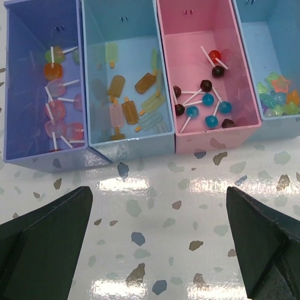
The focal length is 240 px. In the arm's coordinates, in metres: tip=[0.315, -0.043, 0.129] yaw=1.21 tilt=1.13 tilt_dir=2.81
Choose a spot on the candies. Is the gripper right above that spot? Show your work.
Candies: pixel (131, 109)
Where the gripper would land: (167, 206)
Error right in the image ≈ -0.042 m
Error up in the image ≈ 0.108 m
Image right, in the arm's axes = (cos(yaw), sin(yaw)) = (cos(1.21), sin(1.21)) = (0.353, 0.936)
Image up, in the arm's axes = (-sin(yaw), cos(yaw)) = (-0.936, 0.353)
Move = error right × image right + error up × image up = -0.042 × (0.353, 0.936) + 0.108 × (-0.936, 0.353) = (-0.116, -0.001) m
New position = tip + move = (0.315, -0.043) + (-0.116, -0.001) = (0.199, -0.044) m
Distance to move = √((-0.116)² + (-0.001)²) = 0.116 m
Lined up (within 0.02 m)? 0.116 ≥ 0.02, so no
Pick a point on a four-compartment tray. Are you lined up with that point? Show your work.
Four-compartment tray: pixel (217, 133)
Where the gripper would land: (167, 206)
Error right in the image ≈ 0.046 m
Error up in the image ≈ 0.058 m
Image right, in the arm's axes = (cos(yaw), sin(yaw)) = (cos(1.21), sin(1.21)) = (0.353, 0.936)
Image up, in the arm's axes = (-sin(yaw), cos(yaw)) = (-0.936, 0.353)
Move = error right × image right + error up × image up = 0.046 × (0.353, 0.936) + 0.058 × (-0.936, 0.353) = (-0.038, 0.064) m
New position = tip + move = (0.315, -0.043) + (-0.038, 0.064) = (0.277, 0.021) m
Distance to move = √((-0.038)² + 0.064²) = 0.074 m
Lined up (within 0.02 m)? 0.074 ≥ 0.02, so no
